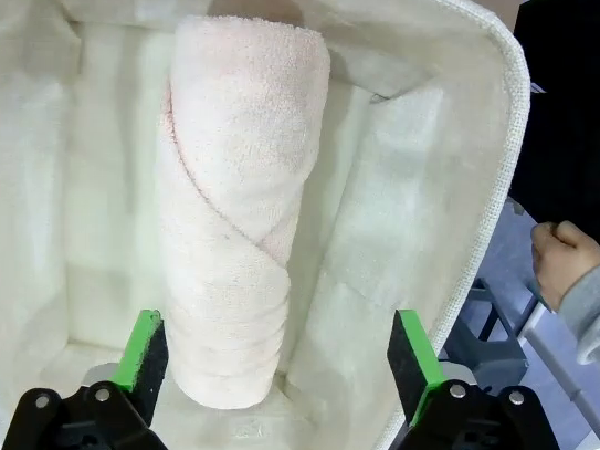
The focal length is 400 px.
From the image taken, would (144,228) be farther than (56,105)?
Yes

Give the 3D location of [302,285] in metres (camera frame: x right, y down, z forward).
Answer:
(0.002, 0.043, 0.282)

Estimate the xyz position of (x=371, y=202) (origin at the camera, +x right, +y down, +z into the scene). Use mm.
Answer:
(42, -13, 231)

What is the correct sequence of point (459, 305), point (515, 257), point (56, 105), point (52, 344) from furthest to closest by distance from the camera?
point (515, 257), point (52, 344), point (56, 105), point (459, 305)

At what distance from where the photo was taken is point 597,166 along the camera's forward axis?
0.329 m

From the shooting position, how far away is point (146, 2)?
167 millimetres

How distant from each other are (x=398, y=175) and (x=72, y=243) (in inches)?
8.43

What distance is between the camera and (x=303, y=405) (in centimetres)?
28.0

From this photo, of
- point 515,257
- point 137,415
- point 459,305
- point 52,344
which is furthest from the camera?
point 515,257

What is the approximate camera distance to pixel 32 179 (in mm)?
194

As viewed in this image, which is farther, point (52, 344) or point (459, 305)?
point (52, 344)

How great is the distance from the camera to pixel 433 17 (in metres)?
0.123

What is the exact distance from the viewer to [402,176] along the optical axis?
0.701 ft

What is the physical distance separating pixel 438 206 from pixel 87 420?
17.3 centimetres

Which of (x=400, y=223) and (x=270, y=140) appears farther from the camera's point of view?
(x=400, y=223)

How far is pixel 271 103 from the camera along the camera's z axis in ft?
0.514

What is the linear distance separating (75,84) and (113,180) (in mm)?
65

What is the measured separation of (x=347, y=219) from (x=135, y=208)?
13.5 cm

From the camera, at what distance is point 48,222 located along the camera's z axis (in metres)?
0.217

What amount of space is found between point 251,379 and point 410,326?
133 millimetres

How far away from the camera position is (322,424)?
26.0 centimetres

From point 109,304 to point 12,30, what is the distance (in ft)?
0.650

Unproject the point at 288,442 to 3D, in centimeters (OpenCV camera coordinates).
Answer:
(-0.7, 15.3, 25.4)
